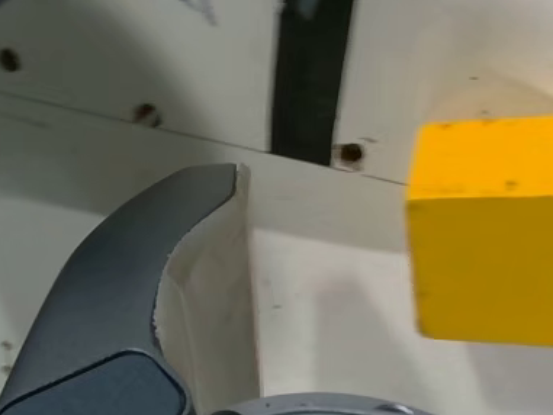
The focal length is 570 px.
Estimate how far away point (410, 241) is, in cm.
12.7
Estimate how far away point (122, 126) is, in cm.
18.6
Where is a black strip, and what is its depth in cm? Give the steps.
Location: (320, 37)
Endpoints: (281, 12), (350, 20)
Span in pixels = √((350 − 281)² + (20 − 12)²) = 69 px
Physical span ≈ 1.8 cm
Distance from the camera = focal length × physical span / span in pixels = 570 × 1.8 / 69 = 14.9 cm
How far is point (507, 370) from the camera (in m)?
0.19
